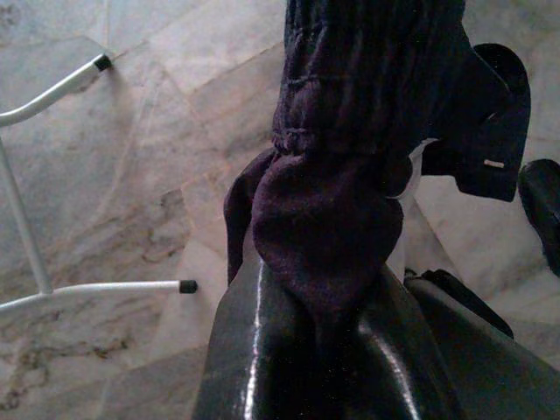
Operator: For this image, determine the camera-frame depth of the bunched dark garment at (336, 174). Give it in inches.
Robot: about 2.6 in
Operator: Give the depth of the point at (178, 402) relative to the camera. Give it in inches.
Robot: about 28.9 in
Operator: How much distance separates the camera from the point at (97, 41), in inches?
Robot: about 29.4 in
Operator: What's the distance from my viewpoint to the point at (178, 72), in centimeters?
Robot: about 70.4 cm
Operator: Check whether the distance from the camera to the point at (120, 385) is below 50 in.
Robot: yes
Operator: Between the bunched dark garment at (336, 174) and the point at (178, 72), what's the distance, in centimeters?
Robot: about 72.5 cm
